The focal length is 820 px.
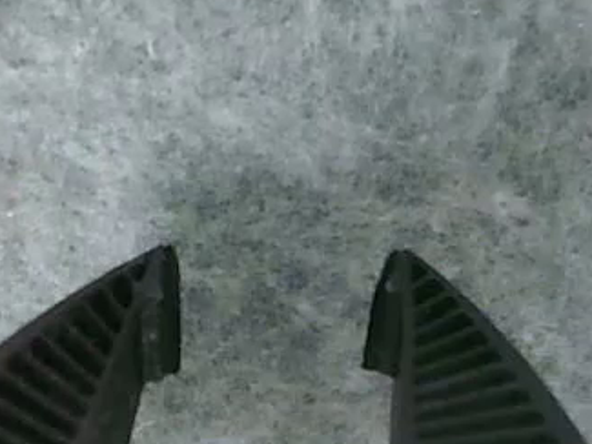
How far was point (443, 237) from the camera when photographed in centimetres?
14.7

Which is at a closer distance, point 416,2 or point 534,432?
point 534,432

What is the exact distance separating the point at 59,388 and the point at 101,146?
0.047 meters

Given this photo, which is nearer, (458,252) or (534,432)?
(534,432)

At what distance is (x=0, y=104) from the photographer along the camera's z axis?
12.9 cm

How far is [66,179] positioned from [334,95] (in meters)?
0.047

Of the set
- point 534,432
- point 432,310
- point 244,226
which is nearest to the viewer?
point 534,432

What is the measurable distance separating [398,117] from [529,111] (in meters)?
0.023

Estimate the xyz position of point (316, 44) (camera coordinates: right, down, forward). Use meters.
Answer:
(0.003, -0.030, 0.137)

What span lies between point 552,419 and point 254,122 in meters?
0.064

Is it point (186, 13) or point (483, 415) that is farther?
point (186, 13)

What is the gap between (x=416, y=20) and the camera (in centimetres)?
13.9

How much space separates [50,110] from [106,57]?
0.041 ft

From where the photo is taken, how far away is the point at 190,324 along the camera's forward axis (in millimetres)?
141

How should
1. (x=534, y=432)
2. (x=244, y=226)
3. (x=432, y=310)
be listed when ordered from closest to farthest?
(x=534, y=432)
(x=432, y=310)
(x=244, y=226)

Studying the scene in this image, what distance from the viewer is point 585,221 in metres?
0.152

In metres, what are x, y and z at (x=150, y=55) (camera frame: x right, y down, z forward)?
(-0.024, -0.027, 0.132)

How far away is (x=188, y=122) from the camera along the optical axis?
0.135 meters

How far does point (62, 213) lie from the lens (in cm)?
13.4

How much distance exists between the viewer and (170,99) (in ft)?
0.439

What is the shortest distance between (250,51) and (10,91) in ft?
0.131

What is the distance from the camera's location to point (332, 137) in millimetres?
140

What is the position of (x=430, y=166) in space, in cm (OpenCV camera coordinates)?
(2.3, -1.0, 14.4)
